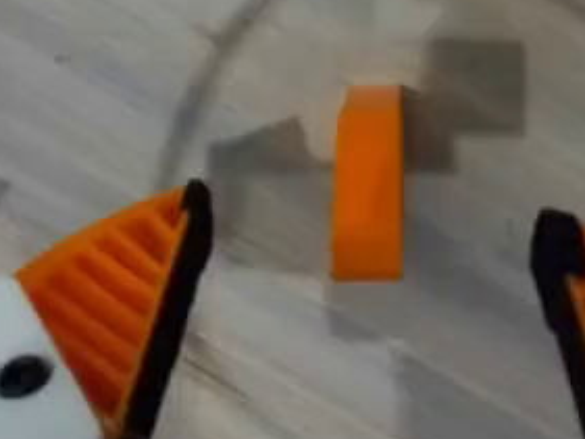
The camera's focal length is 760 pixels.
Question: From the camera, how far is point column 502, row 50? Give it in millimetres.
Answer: ~264 millimetres

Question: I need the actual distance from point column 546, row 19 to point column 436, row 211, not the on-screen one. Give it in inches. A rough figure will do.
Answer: ~3 inches

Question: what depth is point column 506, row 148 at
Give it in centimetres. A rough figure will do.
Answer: ~28 centimetres

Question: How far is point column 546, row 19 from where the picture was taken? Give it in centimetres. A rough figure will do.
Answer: ~26 centimetres

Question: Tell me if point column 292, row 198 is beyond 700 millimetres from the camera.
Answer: no

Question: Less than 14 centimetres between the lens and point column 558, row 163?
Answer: no

